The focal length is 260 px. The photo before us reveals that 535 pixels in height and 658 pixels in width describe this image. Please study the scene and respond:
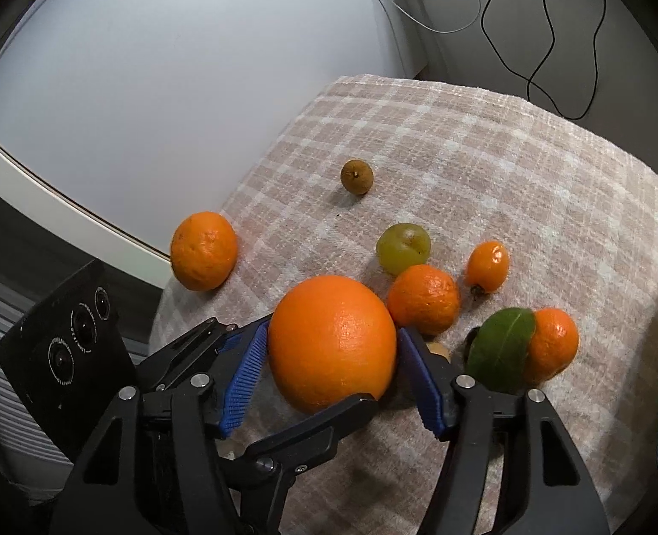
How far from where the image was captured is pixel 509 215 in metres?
0.14

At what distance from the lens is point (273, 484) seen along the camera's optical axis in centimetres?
6.5

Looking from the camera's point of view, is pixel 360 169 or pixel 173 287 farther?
pixel 173 287

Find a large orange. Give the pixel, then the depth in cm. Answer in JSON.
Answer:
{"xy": [333, 341], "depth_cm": 10.2}

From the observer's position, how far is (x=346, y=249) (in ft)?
0.61

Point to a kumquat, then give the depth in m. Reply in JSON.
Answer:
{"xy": [488, 266], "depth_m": 0.118}

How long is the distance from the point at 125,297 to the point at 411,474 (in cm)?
35.5

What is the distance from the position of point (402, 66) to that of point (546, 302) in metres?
0.50

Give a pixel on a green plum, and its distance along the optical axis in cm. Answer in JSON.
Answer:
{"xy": [403, 248], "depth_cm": 14.3}

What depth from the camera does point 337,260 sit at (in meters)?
0.19

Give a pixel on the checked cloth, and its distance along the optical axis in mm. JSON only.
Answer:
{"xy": [497, 173], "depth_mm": 150}

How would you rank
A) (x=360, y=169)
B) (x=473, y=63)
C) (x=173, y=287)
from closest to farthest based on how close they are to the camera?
1. (x=360, y=169)
2. (x=173, y=287)
3. (x=473, y=63)

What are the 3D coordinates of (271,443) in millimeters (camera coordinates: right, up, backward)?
(-21, -64, -77)

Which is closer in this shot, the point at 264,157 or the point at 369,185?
the point at 369,185

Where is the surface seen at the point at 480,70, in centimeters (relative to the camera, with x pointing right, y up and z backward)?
(29.7, 38.3, -33.7)

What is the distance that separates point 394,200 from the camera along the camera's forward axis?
0.601 ft

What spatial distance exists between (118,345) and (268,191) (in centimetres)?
20.1

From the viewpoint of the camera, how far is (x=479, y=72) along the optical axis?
1.119ft

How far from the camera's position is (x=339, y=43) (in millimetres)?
289

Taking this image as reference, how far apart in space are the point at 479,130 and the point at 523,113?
0.06 meters

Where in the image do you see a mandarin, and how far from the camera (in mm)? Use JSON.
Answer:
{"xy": [203, 250], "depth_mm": 200}

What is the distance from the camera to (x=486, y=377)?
0.10m

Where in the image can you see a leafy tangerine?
(550, 344)
